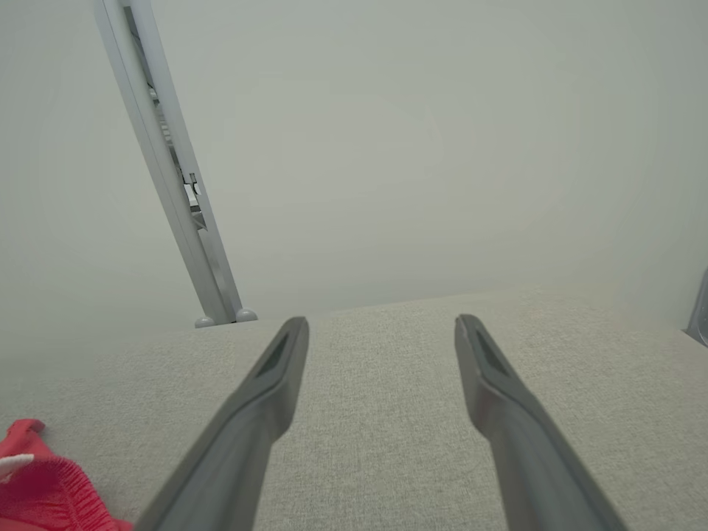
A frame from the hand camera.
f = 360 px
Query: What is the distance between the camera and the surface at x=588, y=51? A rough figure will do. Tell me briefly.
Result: 55cm or so.
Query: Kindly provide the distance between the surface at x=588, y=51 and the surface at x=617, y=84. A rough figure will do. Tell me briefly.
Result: I get 7cm.
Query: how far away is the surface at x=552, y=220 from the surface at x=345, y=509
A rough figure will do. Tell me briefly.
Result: About 63cm.
